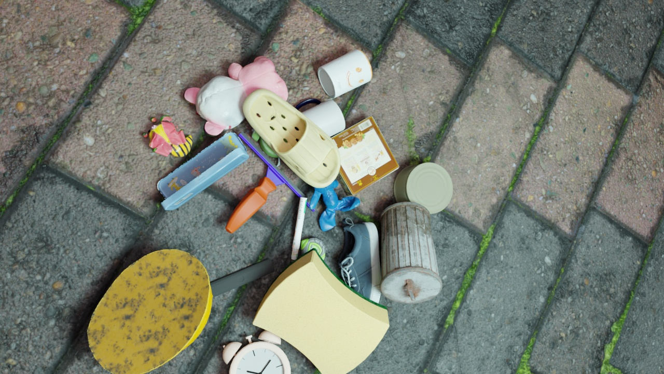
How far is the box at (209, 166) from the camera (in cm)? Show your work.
Edges: (160, 204), (244, 145)
Real size parallel to the image plane ≈ 21.7 cm
Size in the image = sqrt((244 - 160)^2 + (204 - 145)^2) = 103 px
Focal length ≈ 480 px
Distance = focal length * real size / size in the image = 480 * 21.7 / 103 = 101.1 cm
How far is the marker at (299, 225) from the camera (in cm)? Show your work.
Edges: (303, 197), (293, 260)
Real size parallel to the image plane ≈ 14.8 cm
Size in the image = sqrt((303 - 293)^2 + (260 - 197)^2) = 64 px
Distance = focal length * real size / size in the image = 480 * 14.8 / 64 = 111.0 cm
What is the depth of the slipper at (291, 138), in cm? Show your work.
Edges: (250, 93), (335, 179)
Real size parallel to the image plane ≈ 25.7 cm
Size in the image = sqrt((335 - 250)^2 + (179 - 93)^2) = 121 px
Distance = focal length * real size / size in the image = 480 * 25.7 / 121 = 102.0 cm
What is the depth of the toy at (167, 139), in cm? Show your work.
Edges: (143, 136), (191, 136)
Real size parallel to the image plane ≈ 10.6 cm
Size in the image = 191 - 143 = 48 px
Distance = focal length * real size / size in the image = 480 * 10.6 / 48 = 106.0 cm
